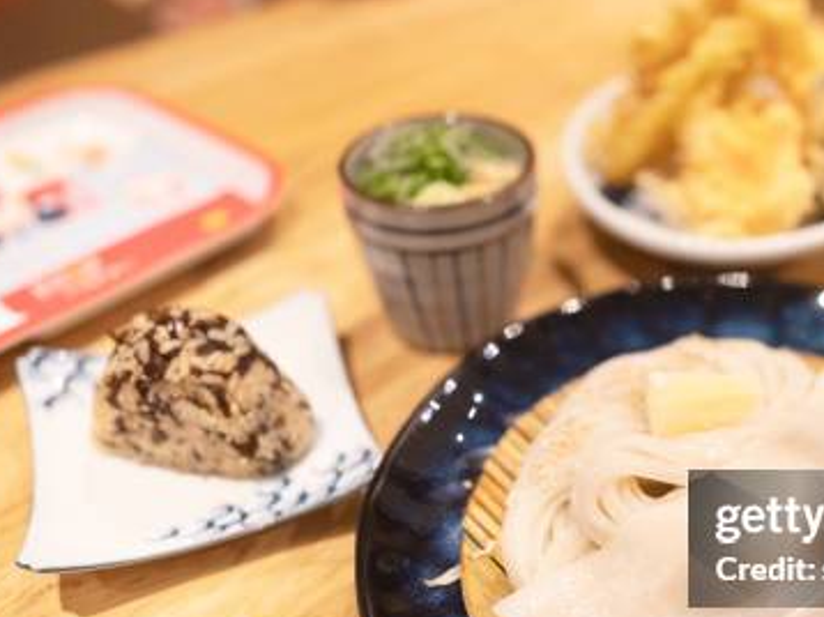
**Question:** longest dimension the gray ceramic cup @ [447, 247]
**Answer:** 9.3 cm.

**Question:** what is distance between the blue floral pattern plate @ [176, 500] and the small white plate @ [733, 249]
**Answer:** 24.9 cm.

**Question:** Edge to edge, how wide is the gray ceramic cup @ [447, 247]?
**Answer:** 6.6 cm.

